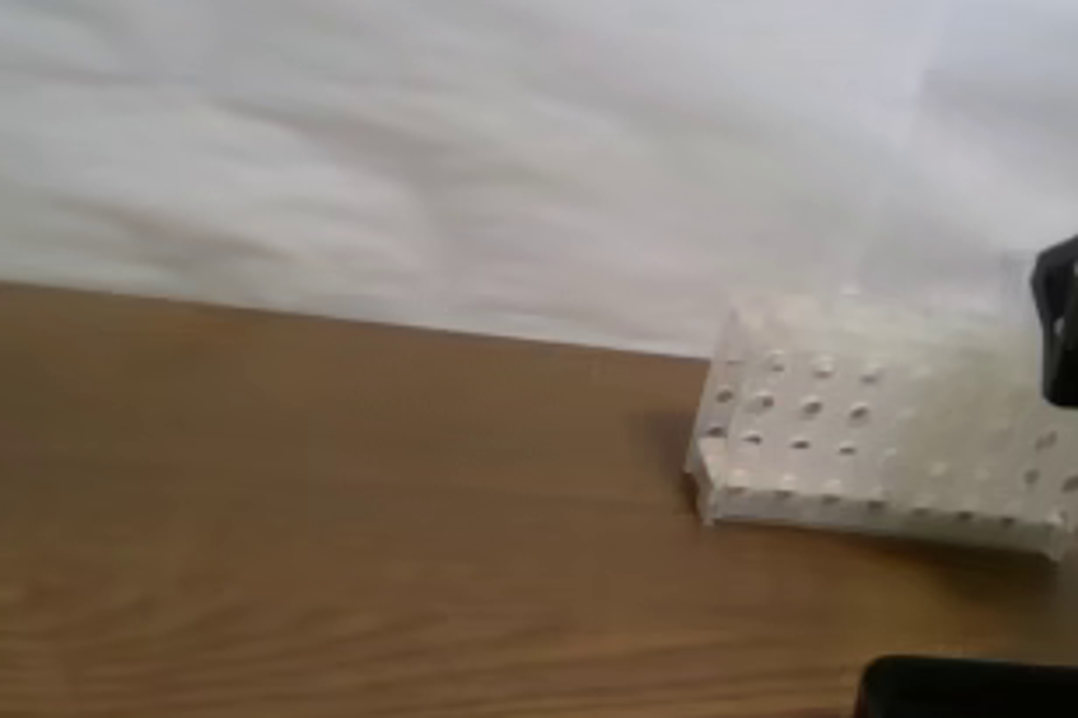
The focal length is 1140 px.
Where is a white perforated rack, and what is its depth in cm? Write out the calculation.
Position in the image: (876, 429)
Edge pixels: (898, 532), (921, 309)
Apparent size = √((921 − 898)² + (532 − 309)²) = 224 px
Physical size ≈ 10.0 cm
Distance from the camera = focal length × physical size ÷ apparent size = 1140 × 10.0 ÷ 224 = 50.9 cm
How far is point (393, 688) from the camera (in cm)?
38.2
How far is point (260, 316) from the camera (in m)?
0.623
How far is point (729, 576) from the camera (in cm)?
47.6
